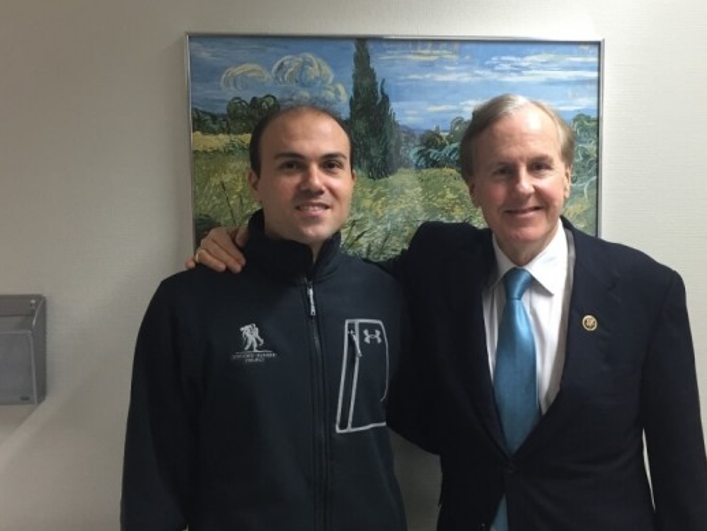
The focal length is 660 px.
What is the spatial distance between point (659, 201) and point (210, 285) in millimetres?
1134

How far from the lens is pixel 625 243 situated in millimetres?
1658

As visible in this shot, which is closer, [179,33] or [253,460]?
[253,460]

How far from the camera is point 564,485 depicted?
49.0 inches

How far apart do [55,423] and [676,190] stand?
1633 mm

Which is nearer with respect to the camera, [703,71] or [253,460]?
[253,460]

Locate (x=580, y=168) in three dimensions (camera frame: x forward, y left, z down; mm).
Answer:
(1609, -566, -241)

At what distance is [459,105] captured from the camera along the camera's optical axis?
157 centimetres

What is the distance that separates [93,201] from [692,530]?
1.47 meters

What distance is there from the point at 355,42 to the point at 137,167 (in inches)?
23.1

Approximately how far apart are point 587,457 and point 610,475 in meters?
0.06

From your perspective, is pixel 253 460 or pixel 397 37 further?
pixel 397 37

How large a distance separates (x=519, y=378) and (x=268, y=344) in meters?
0.48

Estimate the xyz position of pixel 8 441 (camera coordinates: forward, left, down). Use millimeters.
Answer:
(1622, 809, 415)

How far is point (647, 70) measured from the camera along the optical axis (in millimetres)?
1610

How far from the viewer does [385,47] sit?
5.11 ft

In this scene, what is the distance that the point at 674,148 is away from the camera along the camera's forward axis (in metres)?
1.63

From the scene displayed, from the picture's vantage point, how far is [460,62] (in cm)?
157

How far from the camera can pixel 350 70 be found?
5.10ft

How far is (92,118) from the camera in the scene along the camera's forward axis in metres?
1.56

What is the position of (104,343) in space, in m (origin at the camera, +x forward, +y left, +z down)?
(1.61, 0.59, 0.18)
